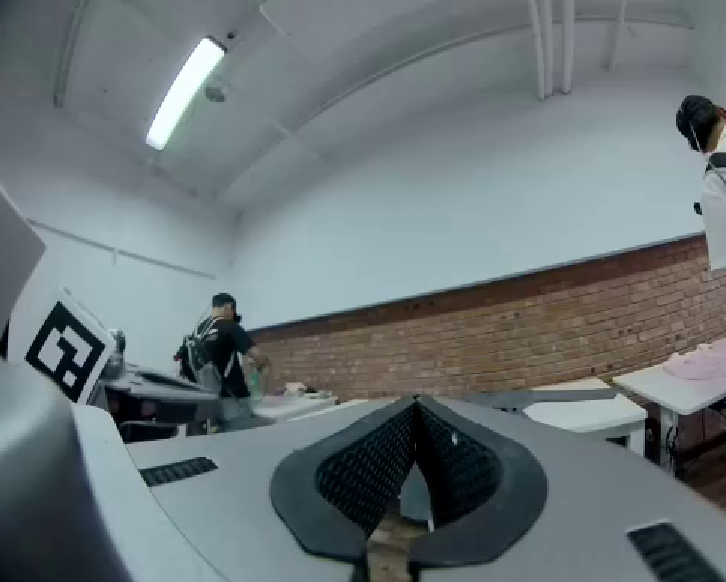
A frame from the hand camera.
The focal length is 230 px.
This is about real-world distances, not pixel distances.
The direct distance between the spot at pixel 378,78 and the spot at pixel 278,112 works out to 99.4 centimetres.
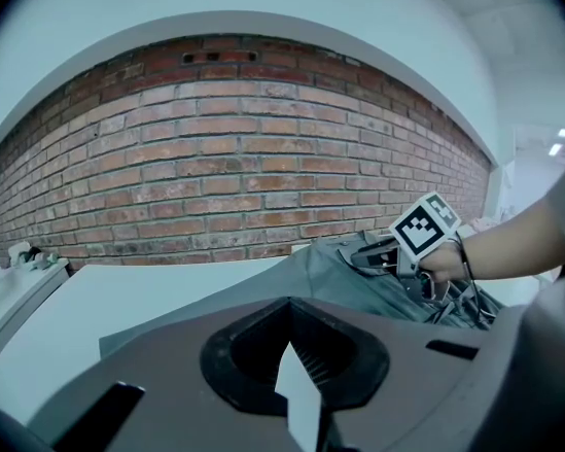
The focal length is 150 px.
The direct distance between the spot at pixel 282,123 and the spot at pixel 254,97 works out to 11.5 centimetres.
